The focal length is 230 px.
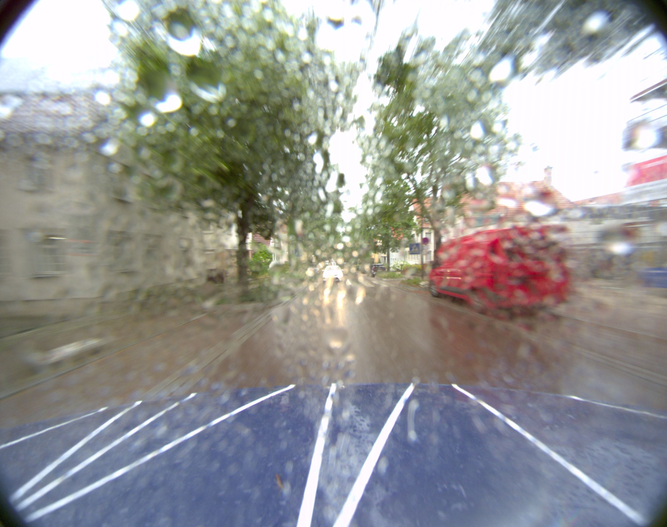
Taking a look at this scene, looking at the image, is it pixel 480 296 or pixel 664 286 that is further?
pixel 664 286

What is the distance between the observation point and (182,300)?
999cm

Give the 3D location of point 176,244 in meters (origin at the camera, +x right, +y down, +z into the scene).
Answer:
(-7.84, -1.07, 11.63)

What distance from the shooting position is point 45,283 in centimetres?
725

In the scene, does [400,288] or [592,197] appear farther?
[592,197]

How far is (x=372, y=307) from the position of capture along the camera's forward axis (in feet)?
29.8

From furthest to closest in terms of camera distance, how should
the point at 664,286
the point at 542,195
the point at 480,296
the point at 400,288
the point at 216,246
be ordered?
1. the point at 542,195
2. the point at 216,246
3. the point at 400,288
4. the point at 664,286
5. the point at 480,296

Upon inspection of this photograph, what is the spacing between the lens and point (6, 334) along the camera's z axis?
600 centimetres

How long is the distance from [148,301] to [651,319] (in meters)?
15.2

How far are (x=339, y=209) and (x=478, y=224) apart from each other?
16754 mm

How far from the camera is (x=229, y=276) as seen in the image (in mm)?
18144

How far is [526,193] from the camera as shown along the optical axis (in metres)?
24.8

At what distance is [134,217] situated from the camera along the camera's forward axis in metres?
9.09

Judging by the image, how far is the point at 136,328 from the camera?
6292mm

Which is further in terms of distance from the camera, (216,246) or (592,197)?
(592,197)

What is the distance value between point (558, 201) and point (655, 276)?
20.8 meters

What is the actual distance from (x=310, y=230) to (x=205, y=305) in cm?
3075

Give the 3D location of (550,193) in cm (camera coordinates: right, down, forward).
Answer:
(2113, -708, 2299)

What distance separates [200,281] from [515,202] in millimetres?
29081

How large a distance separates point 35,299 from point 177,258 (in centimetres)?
482

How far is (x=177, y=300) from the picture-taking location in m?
9.67

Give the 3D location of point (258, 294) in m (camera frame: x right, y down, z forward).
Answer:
(-3.33, 1.23, 10.22)

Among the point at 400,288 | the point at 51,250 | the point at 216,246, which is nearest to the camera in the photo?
the point at 51,250
